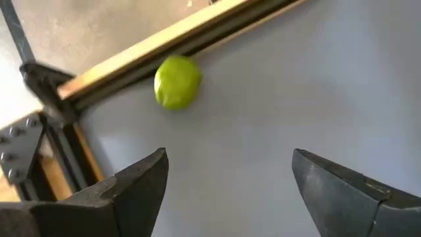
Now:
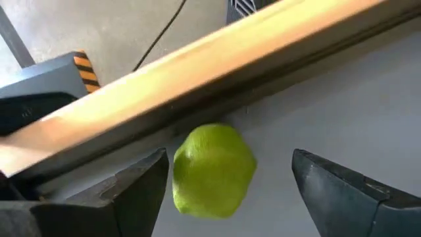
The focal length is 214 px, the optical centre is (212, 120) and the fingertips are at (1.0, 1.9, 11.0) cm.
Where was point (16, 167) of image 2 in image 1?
[67, 93]
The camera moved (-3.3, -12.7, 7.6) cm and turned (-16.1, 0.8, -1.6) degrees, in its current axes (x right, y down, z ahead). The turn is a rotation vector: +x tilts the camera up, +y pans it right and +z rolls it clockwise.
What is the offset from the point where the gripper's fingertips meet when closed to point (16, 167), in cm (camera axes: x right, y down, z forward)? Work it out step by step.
In image 1: (67, 93)
Lens distortion: small
With the camera's turn undone = (67, 93) rotated by (16.1, -0.8, 1.6) degrees = (52, 23)
Parallax in y = 23 − 167 = -144 px
Pixels from centre = 23 − 120 = -97 px
Depth = (focal length × move down − pixels from centre × move ahead) ÷ parallax = (214 × (-12.7) − (-97) × 7.6) ÷ (-144) = (-2717.8 − (-737.2)) ÷ (-144) = -1980.6 ÷ (-144) = 13.8 cm
Right of the camera ≈ -12.8 cm
Down from the camera ≈ 3.1 cm
From the fingertips = (right, down, depth) − fingertips = (-12.8, 3.1, 13.8) − (1.0, 1.9, 11.0) = (-13.8, 1.2, 2.8) cm
Between the fingers? no
